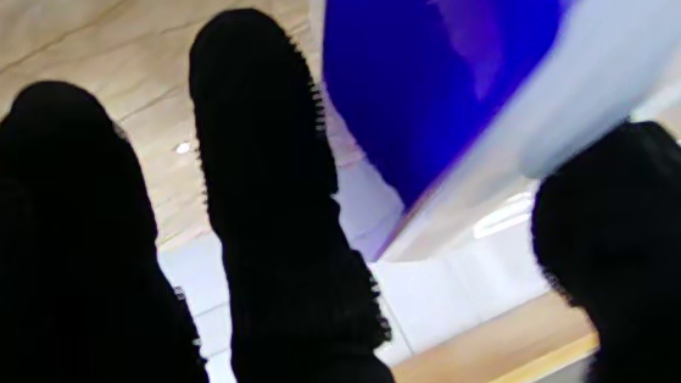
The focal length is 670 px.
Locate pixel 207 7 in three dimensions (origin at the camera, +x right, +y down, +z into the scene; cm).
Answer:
(-3.4, -4.7, 16.6)

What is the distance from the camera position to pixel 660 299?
0.083 meters

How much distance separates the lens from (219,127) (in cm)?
10.4

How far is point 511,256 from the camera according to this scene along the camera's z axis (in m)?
0.475

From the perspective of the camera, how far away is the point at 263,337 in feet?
0.343

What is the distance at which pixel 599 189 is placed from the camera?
9.7 cm

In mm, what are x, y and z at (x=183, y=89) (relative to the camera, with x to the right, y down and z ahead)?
(-49, -32, 203)

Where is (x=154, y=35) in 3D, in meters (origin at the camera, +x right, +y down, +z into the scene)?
(-0.048, -0.040, 0.165)

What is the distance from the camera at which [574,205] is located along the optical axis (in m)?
0.097

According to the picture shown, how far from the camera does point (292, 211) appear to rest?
105mm

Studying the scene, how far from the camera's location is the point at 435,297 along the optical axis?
1.488 feet

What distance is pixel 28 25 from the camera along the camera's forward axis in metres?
0.134
